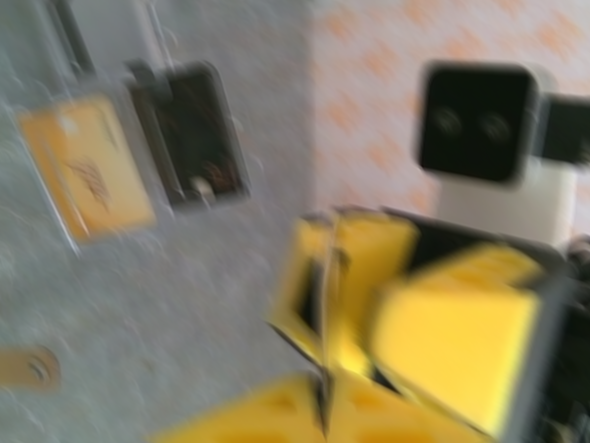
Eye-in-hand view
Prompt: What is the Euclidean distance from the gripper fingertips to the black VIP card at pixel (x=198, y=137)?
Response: 10.6 inches

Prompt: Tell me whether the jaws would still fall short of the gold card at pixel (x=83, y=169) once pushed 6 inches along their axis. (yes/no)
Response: yes

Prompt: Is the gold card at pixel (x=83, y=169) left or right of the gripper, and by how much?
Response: 5.9 inches to the left

